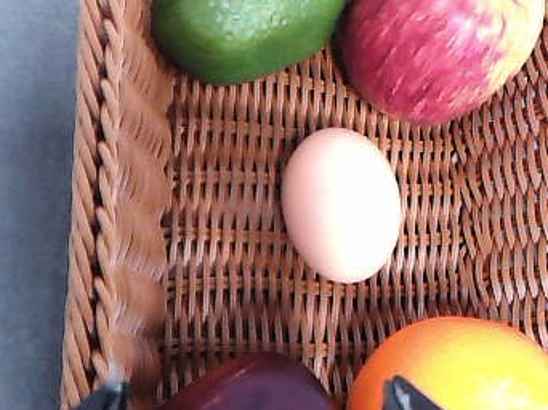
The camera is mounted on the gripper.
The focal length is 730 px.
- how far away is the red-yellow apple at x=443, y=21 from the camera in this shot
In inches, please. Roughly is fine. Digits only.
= 10
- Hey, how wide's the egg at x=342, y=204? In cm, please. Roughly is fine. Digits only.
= 4
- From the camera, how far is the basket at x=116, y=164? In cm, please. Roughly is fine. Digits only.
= 22
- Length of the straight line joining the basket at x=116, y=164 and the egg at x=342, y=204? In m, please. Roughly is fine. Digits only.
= 0.08
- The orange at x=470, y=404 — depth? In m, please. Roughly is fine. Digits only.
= 0.23
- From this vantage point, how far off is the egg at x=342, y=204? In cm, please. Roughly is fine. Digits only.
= 26
